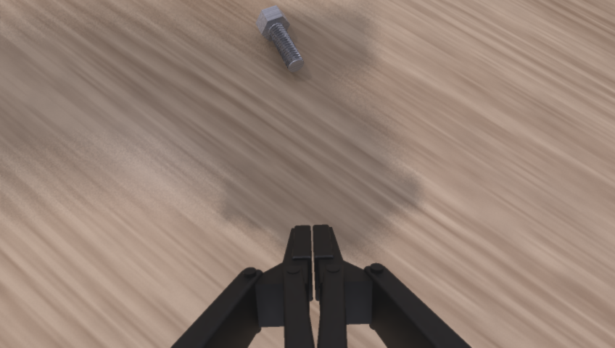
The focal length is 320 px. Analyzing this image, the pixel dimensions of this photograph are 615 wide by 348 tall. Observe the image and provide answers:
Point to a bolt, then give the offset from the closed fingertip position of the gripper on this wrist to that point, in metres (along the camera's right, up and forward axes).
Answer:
(276,31), offset (-0.023, 0.129, 0.061)

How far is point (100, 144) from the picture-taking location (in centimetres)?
19.5

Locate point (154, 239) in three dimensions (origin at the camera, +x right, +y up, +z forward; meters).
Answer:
(-0.087, -0.037, 0.178)

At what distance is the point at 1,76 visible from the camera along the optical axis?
0.21 m

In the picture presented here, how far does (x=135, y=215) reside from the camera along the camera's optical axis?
0.18 meters

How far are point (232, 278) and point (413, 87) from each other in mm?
170

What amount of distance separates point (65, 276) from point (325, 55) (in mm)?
207

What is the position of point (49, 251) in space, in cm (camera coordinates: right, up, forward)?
(-14.2, -4.3, 17.4)

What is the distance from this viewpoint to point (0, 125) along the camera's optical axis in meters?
0.20

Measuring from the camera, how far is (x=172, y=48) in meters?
0.22

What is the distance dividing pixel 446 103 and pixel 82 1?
27.1cm

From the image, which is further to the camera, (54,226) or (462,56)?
(462,56)

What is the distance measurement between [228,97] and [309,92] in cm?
5.4

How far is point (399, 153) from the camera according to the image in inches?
7.97

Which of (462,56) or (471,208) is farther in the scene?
(462,56)

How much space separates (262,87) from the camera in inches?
8.41

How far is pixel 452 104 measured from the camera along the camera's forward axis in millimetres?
216

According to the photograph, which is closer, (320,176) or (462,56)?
(320,176)
